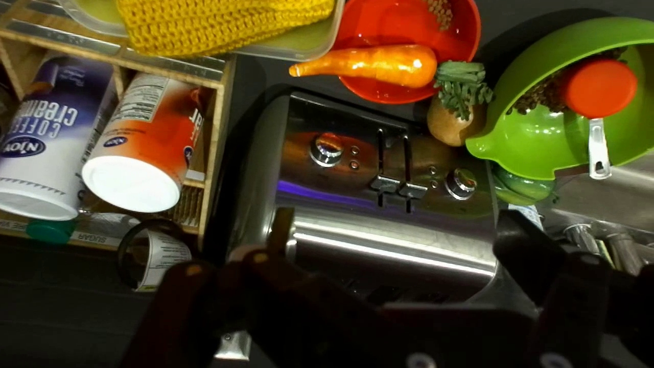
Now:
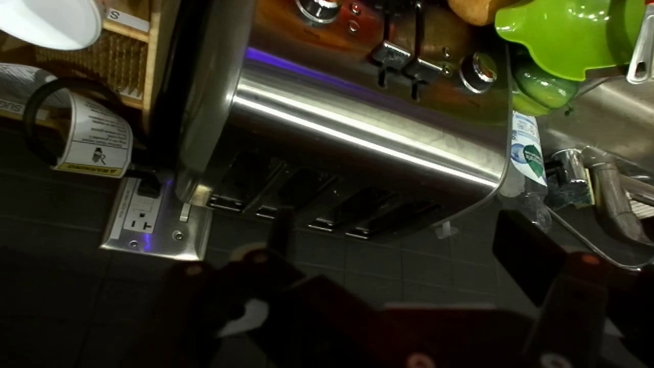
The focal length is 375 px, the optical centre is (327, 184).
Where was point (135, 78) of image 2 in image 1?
[193, 213]
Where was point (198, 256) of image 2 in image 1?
[245, 356]
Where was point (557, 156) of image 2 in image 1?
[568, 231]
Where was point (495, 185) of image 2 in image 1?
[492, 274]
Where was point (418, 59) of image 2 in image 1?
[407, 184]
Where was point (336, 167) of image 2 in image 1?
[353, 272]
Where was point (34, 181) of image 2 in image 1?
[113, 299]
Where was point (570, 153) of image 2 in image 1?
[580, 227]
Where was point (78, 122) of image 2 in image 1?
[154, 253]
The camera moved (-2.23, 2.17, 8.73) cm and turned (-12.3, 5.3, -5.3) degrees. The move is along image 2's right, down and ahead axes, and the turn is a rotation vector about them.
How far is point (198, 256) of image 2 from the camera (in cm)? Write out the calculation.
Same point in image 1: (245, 356)
Lens distortion: small
Without the rotation = (245, 356) rotated by (12.3, -5.3, 5.3) degrees = (203, 260)
Parallax in x = 203 - 198 = 5 px, too small to triangulate
Estimated depth: about 45.3 cm
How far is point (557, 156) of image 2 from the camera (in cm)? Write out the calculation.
Same point in image 1: (568, 231)
Lens distortion: small
Without the rotation = (568, 231) rotated by (12.3, -5.3, 5.3) degrees = (518, 169)
Parallax in x = 518 - 557 = -39 px
Pixels from centre = 518 - 327 = 191 px
Depth = (focal length * move right - pixels from centre * move ahead) / parallax = (375 * (-2.23) - 191 * 8.73) / (-39) = (-836.25 - 1667.43) / (-39) = -2503.68 / (-39) = 64.2 cm
